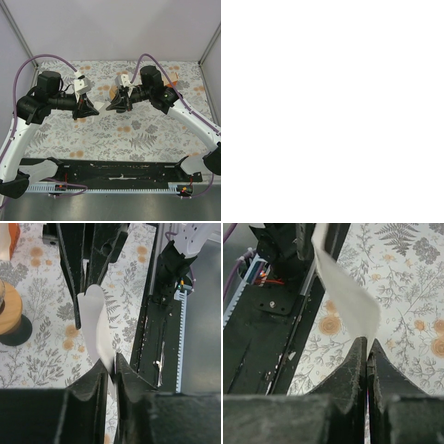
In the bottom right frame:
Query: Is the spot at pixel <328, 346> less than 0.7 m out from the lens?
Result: yes
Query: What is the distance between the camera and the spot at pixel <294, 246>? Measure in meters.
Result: 0.461 m
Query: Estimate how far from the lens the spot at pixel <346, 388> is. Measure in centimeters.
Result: 8.6 cm
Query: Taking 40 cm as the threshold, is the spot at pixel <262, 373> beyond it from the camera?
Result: yes
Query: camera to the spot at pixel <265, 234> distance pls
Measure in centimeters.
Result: 43.9 cm
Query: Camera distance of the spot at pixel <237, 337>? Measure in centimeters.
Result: 51.1 cm
